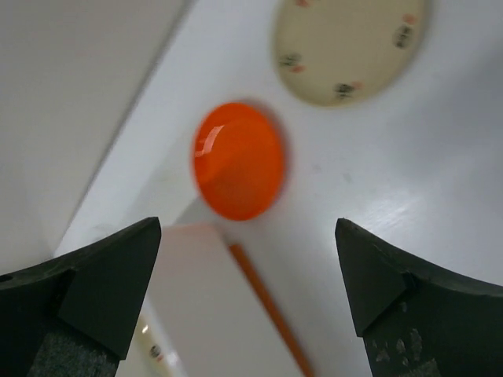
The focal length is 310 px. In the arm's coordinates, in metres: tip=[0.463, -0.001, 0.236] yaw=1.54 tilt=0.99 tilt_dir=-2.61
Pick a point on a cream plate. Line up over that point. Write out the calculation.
Cream plate: at (341, 50)
Where the gripper would land: (386, 191)
Offset right in the image: about -0.049 m
Offset up in the image: about 0.149 m
Image right, in the arm's axes = (cos(yaw), sin(yaw)) = (cos(1.54), sin(1.54)) = (0.031, 1.000)
Image up, in the arm's axes = (-sin(yaw), cos(yaw)) = (-1.000, 0.031)
Move = offset right * image right + offset up * image up = -0.049 * (0.031, 1.000) + 0.149 * (-1.000, 0.031) = (-0.151, -0.044) m
New position = tip + move = (0.463, -0.001) + (-0.151, -0.044) = (0.312, -0.045) m
Length of the move = sqrt((-0.151)^2 + (-0.044)^2) = 0.157 m
Lined up before the move (within 0.02 m)? 0.157 >= 0.02, so no
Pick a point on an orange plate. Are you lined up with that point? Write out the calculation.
Orange plate: at (238, 149)
Where the gripper would land: (386, 191)
Offset right in the image: about -0.193 m
Offset up in the image: about 0.046 m
Image right, in the arm's axes = (cos(yaw), sin(yaw)) = (cos(1.54), sin(1.54)) = (0.031, 1.000)
Image up, in the arm's axes = (-sin(yaw), cos(yaw)) = (-1.000, 0.031)
Move = offset right * image right + offset up * image up = -0.193 * (0.031, 1.000) + 0.046 * (-1.000, 0.031) = (-0.052, -0.192) m
New position = tip + move = (0.463, -0.001) + (-0.052, -0.192) = (0.411, -0.193) m
Length of the move = sqrt((-0.052)^2 + (-0.192)^2) = 0.199 m
Lined up (within 0.02 m)? 0.199 >= 0.02, so no
